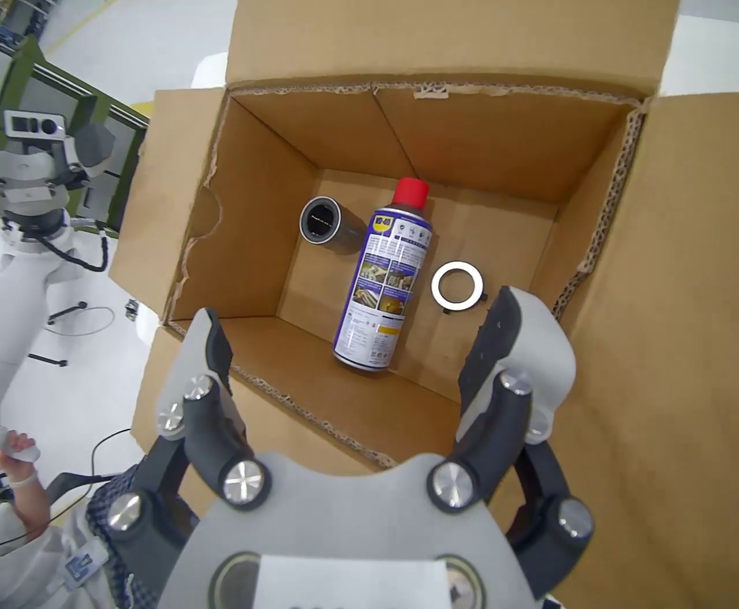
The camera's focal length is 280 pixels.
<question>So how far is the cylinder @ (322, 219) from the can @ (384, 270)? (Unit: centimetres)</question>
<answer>9.4 centimetres</answer>
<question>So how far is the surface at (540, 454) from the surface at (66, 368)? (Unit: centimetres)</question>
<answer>289.4 centimetres</answer>
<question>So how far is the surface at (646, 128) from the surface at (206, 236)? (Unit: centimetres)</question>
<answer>32.5 centimetres</answer>
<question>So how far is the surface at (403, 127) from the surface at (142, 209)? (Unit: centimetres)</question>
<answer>28.2 centimetres</answer>
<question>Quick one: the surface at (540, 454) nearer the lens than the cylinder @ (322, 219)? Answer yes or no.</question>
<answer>yes</answer>
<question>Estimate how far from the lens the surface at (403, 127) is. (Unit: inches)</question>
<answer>8.4 inches</answer>
